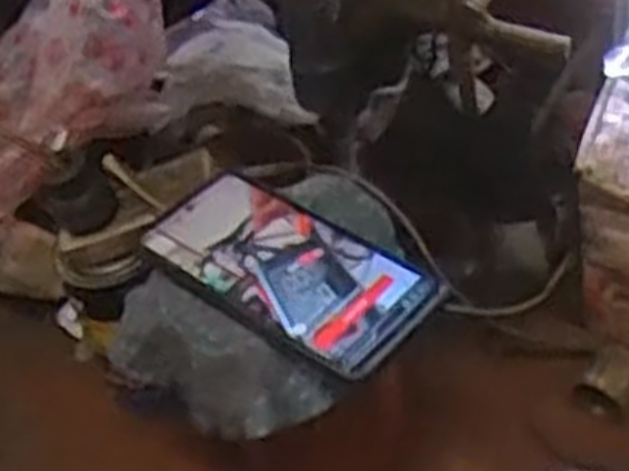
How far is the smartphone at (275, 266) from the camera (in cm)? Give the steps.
Opposite edges: (168, 212), (408, 337)
True span parallel to the image plane ≈ 14.7 cm
Apparent span = √((408 − 168)² + (337 − 212)²) = 271 px
Focal length ≈ 1120 px
Depth = focal length × true span / apparent span = 1120 × 14.7 / 271 = 60.8 cm
